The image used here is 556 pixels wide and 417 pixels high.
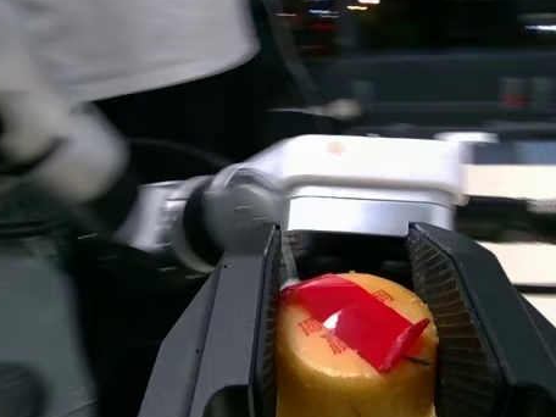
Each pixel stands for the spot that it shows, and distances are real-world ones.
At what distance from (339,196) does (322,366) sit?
0.205ft

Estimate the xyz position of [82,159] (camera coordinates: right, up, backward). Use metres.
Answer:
(-0.120, 0.030, -0.299)

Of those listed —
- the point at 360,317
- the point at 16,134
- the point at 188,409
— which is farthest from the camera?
the point at 16,134

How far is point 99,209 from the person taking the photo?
1.054 ft

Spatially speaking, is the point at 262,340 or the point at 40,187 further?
the point at 40,187

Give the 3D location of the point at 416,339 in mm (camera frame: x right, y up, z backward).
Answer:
(22, -21, -78)

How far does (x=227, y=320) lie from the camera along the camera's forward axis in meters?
0.068

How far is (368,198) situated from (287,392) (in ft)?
0.211

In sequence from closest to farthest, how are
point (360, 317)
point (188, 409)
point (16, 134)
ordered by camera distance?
point (188, 409) → point (360, 317) → point (16, 134)

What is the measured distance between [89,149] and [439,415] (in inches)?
10.82

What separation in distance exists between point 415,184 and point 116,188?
9.60 inches

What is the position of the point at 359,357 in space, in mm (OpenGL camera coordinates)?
(13, -24, -77)

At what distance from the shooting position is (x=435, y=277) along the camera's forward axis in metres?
0.086

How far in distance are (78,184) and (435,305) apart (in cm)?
26.9

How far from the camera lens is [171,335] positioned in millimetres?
67

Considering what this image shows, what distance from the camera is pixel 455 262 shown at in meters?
0.080

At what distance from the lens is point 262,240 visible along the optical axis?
3.48 inches

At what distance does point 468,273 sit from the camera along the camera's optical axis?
0.253ft

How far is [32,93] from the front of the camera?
0.268 metres

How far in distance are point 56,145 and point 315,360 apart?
25.4 centimetres

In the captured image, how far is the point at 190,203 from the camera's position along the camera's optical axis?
0.313 metres

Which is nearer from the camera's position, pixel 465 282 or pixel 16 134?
pixel 465 282

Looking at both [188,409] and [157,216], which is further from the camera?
[157,216]
